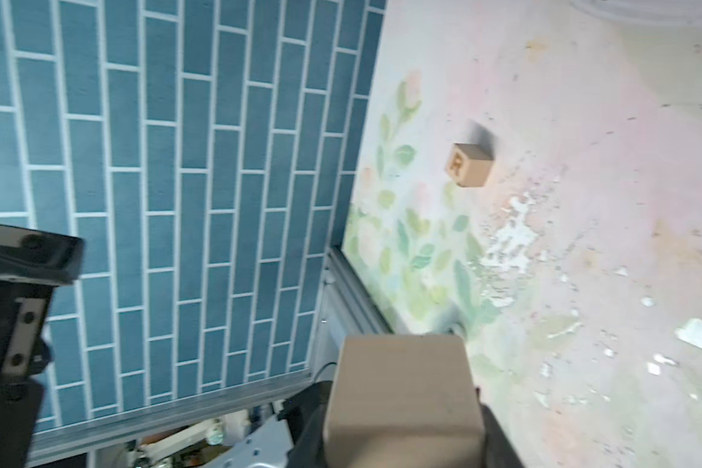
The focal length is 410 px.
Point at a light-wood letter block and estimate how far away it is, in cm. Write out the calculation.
Location: (403, 416)
Edge pixels: (323, 436), (485, 436)
Apparent size = 485 − 323 = 162 px
Physical size ≈ 3.0 cm
Depth = focal length × physical size ÷ apparent size = 410 × 3.0 ÷ 162 = 7.6 cm
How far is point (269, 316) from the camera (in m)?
0.739
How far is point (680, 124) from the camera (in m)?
0.254
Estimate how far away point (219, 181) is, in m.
0.595
